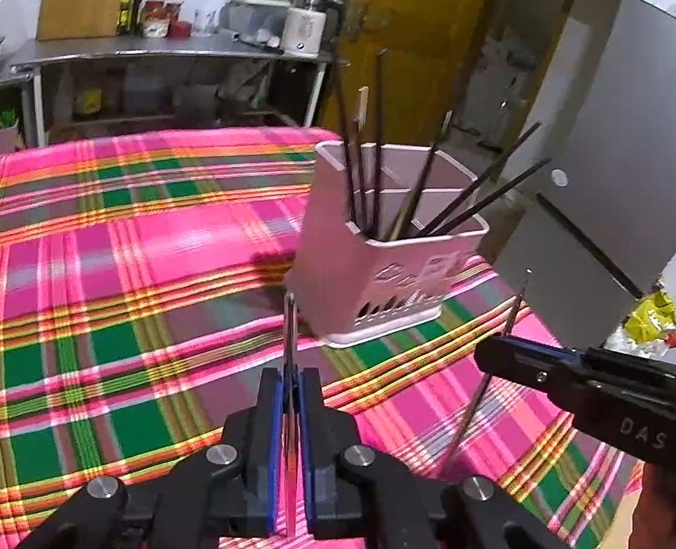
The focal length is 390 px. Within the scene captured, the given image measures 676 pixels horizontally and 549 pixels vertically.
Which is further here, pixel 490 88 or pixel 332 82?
pixel 490 88

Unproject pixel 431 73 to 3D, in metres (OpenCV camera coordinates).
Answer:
(0.506, -1.027, 1.741)

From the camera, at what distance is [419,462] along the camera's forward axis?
0.858ft

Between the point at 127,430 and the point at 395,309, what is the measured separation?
0.241 meters

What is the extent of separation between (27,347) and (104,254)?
0.122 meters

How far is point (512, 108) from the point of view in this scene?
3560 millimetres

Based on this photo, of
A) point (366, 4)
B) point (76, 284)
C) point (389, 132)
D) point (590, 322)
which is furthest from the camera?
point (389, 132)

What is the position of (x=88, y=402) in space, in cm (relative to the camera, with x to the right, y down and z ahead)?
(-17.1, 9.0, 21.4)

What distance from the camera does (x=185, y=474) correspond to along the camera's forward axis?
68 millimetres

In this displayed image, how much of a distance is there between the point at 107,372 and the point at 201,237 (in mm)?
177

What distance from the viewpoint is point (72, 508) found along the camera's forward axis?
0.162 ft

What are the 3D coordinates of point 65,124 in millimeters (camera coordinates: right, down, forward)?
(-1022, -589, 1109)

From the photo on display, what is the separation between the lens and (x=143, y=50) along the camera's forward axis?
0.920 metres

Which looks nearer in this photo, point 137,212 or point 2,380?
point 2,380

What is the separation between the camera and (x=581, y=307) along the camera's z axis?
1.033 metres

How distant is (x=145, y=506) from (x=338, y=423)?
50 millimetres

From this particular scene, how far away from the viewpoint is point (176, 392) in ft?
0.809

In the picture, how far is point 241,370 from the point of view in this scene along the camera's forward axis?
0.278 metres

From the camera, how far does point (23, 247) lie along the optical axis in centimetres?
28.5

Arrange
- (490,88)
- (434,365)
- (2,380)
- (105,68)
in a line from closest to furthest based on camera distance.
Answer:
(2,380)
(434,365)
(105,68)
(490,88)

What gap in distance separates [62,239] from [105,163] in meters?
0.177

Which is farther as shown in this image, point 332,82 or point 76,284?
point 332,82

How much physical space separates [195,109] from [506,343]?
5.123ft
